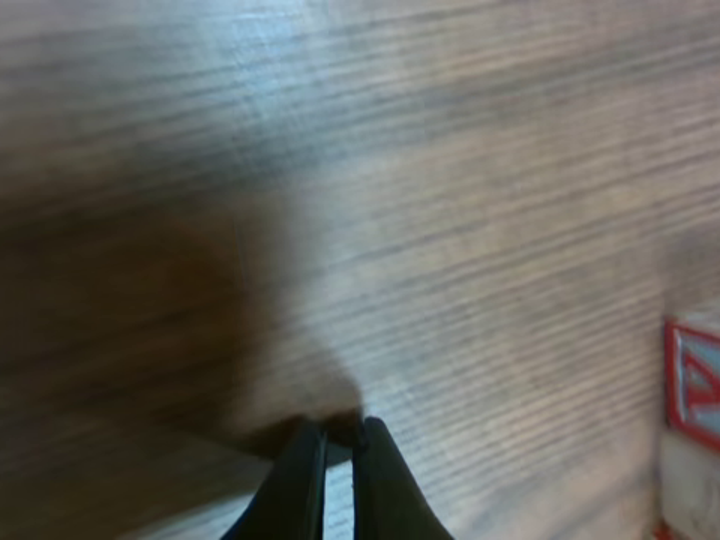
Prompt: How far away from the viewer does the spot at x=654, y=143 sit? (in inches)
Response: around 4.1 inches

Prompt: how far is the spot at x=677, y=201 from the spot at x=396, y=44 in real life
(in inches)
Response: around 2.9 inches

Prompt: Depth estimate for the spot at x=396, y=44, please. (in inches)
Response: around 3.2 inches

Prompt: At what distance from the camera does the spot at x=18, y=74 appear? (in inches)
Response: around 2.5 inches

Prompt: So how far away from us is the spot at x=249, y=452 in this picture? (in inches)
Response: around 3.5 inches

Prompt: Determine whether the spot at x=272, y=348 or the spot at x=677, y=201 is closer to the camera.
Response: the spot at x=272, y=348

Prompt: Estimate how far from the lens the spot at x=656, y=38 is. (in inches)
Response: around 3.9 inches

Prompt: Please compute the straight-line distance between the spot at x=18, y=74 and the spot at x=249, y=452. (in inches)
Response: around 2.8 inches

